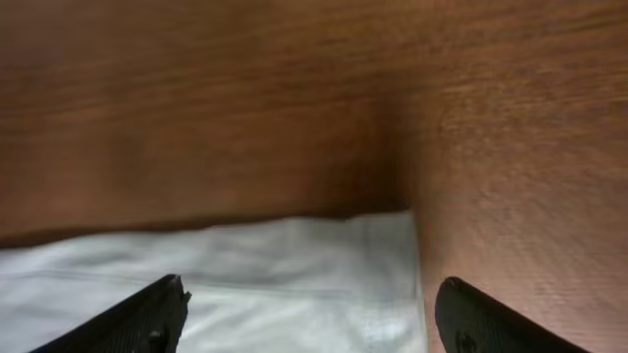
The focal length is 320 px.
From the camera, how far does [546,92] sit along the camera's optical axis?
10.7cm

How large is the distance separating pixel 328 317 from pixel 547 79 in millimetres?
116

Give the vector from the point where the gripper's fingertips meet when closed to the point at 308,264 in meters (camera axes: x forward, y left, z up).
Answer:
(0.031, 0.001, 0.000)

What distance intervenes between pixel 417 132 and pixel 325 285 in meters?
0.07

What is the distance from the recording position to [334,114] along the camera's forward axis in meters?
0.12

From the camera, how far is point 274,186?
0.419 ft

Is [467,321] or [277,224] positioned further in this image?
[277,224]

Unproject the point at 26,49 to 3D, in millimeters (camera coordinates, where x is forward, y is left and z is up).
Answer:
(151, 137, 61)

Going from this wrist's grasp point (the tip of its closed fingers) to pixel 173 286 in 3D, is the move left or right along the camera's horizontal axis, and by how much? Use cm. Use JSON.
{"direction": "left", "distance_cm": 3.8}

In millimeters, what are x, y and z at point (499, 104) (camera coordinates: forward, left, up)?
(110, -66, 25)

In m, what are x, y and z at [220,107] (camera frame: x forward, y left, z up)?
(0.131, 0.037, 0.028)

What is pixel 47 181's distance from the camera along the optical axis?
0.497 ft

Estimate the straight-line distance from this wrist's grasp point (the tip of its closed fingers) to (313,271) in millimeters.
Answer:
31

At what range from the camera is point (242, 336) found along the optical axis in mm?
133

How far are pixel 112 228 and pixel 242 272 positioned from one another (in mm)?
66

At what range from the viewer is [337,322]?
0.12 metres

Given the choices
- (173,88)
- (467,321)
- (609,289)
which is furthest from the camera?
(173,88)

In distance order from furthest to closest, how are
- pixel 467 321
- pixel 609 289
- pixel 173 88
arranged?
pixel 173 88 → pixel 609 289 → pixel 467 321

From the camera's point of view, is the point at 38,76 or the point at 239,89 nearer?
the point at 239,89

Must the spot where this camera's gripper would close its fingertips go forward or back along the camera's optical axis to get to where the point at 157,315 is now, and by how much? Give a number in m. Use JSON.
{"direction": "back", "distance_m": 0.017}

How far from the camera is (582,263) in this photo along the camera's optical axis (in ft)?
0.35

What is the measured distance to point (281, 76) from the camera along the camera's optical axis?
12.5 centimetres

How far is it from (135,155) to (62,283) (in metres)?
0.07

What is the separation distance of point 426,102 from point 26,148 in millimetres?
185

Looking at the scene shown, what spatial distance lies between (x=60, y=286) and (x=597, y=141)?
0.750 ft

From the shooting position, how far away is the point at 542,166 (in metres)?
0.11

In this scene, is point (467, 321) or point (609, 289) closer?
point (467, 321)
